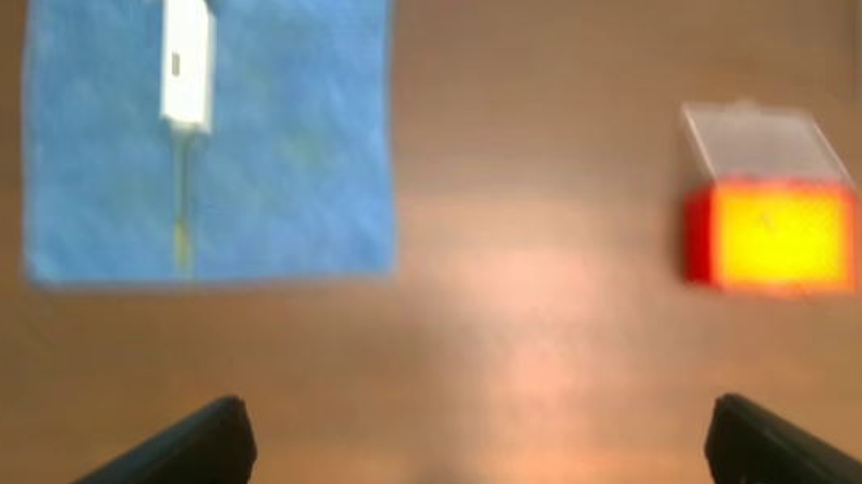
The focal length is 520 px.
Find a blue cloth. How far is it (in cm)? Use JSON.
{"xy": [285, 137], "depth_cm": 45.3}
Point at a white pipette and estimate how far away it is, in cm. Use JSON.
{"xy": [187, 65], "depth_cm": 43.6}
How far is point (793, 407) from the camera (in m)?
0.482
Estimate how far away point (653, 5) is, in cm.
50.3
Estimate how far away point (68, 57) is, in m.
0.439
